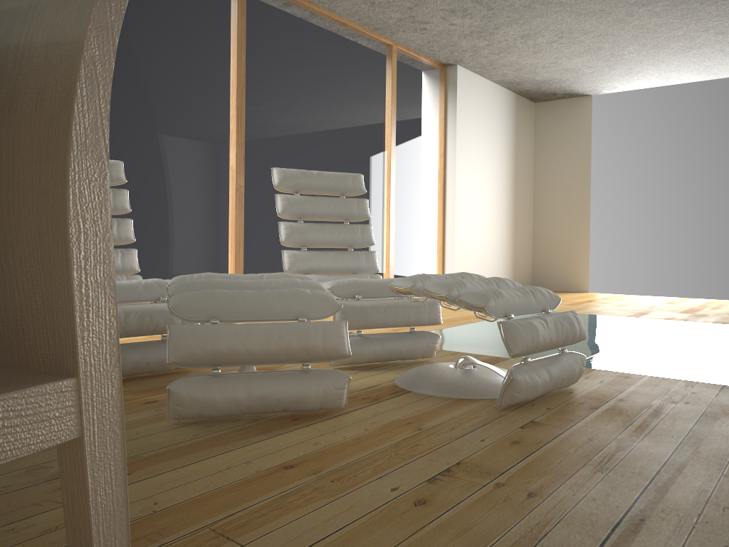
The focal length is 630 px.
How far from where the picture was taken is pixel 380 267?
5798 millimetres

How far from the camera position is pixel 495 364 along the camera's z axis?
295cm

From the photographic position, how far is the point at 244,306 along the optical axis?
2.03 m

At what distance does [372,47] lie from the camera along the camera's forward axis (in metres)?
5.64

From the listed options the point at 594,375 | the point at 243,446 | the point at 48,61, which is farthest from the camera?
the point at 594,375

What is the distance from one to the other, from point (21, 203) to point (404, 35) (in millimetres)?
5576

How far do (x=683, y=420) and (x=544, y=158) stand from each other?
21.5ft

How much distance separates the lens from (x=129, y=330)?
8.00 ft

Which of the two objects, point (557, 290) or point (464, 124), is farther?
point (557, 290)

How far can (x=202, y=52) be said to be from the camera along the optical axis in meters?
4.14

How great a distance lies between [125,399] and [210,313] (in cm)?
51

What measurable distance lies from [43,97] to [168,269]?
3588 mm

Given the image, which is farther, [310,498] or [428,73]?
[428,73]

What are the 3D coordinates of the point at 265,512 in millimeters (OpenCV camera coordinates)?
(-201, 525, 1286)

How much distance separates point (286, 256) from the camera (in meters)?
3.28

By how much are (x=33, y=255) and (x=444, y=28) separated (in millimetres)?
5435

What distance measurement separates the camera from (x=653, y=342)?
12.1 feet

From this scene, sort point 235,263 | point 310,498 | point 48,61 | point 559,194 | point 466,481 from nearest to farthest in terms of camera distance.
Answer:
point 48,61 < point 310,498 < point 466,481 < point 235,263 < point 559,194

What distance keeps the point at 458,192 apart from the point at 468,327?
8.75 feet

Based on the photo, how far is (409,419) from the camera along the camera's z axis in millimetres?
1996

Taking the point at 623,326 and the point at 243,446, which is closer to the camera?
the point at 243,446

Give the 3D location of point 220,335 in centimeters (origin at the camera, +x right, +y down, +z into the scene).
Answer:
(-43, 24, 189)

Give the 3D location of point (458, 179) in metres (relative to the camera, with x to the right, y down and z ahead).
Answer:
(0.98, -0.79, 6.64)
